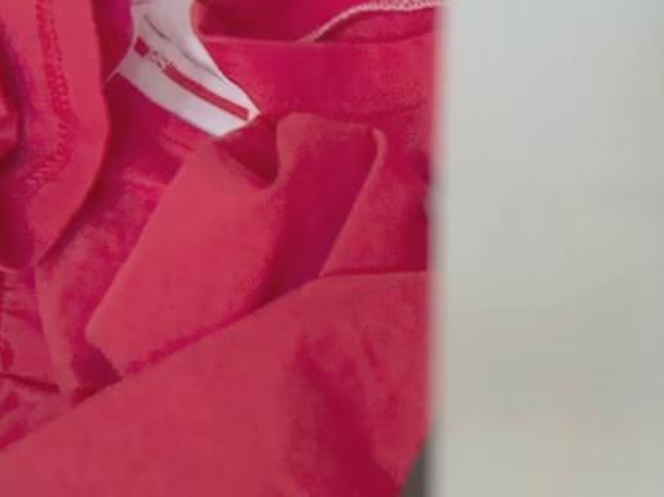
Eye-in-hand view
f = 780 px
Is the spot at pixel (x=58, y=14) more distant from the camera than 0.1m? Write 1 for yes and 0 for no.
1
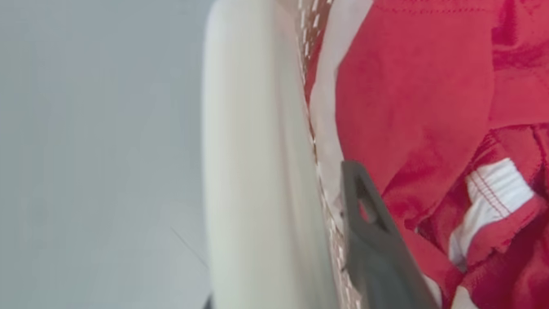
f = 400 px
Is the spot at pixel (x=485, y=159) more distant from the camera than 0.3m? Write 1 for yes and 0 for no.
0
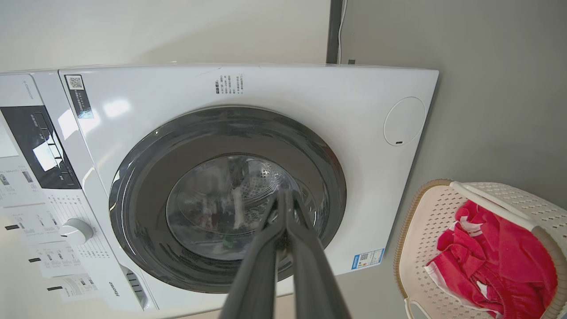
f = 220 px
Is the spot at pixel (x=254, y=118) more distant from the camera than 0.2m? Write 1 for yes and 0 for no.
1
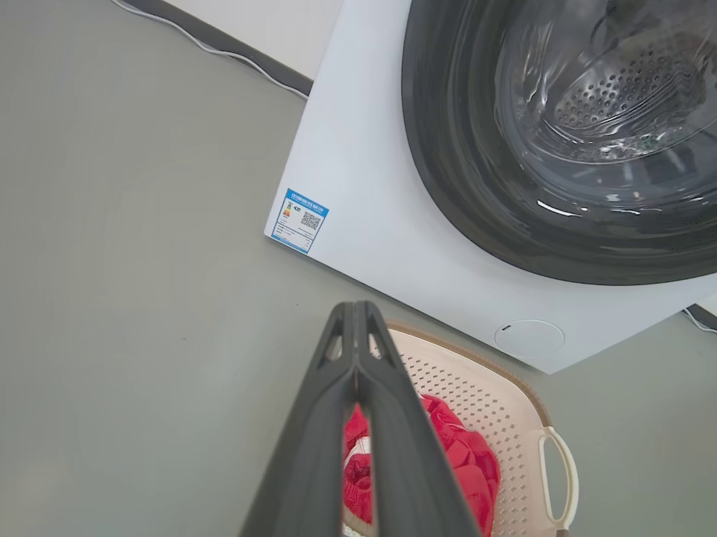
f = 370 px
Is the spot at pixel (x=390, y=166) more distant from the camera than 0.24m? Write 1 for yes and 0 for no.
1
